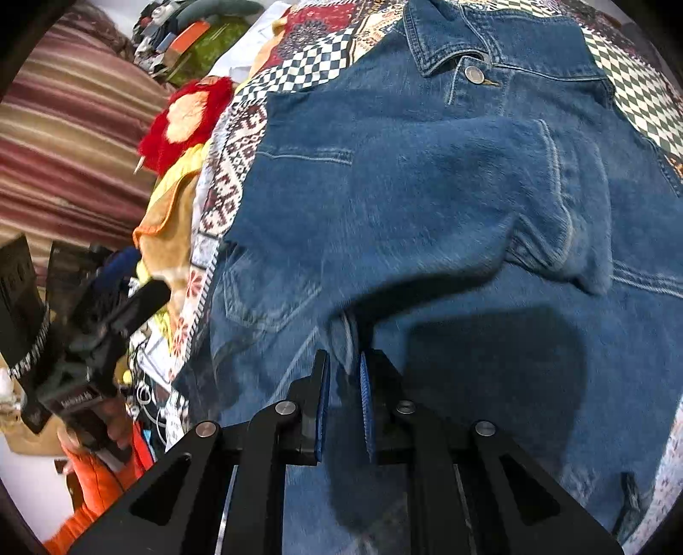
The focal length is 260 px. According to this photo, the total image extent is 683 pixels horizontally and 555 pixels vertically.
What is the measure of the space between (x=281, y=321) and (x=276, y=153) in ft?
0.59

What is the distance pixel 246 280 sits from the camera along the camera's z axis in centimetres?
23.2

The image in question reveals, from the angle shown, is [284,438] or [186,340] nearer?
[284,438]

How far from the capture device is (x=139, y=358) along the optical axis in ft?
1.94

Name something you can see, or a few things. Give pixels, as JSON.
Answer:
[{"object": "sleeve", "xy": [491, 192]}, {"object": "denim jacket", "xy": [427, 179]}]

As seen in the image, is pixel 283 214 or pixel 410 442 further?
pixel 283 214

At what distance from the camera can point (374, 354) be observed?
0.338ft

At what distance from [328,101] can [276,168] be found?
8.8 cm

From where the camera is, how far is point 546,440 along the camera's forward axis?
3.38 inches

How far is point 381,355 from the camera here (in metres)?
0.10

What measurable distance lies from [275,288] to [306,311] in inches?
1.78

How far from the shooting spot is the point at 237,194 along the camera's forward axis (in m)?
0.33

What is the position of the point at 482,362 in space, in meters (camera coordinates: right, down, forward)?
(0.063, 0.034, 0.106)

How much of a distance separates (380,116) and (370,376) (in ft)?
0.63

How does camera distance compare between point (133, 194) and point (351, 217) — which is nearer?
point (351, 217)

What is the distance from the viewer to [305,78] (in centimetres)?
27.3

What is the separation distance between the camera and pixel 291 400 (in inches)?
3.21

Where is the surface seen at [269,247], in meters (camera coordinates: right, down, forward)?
(-0.070, -0.037, 0.234)
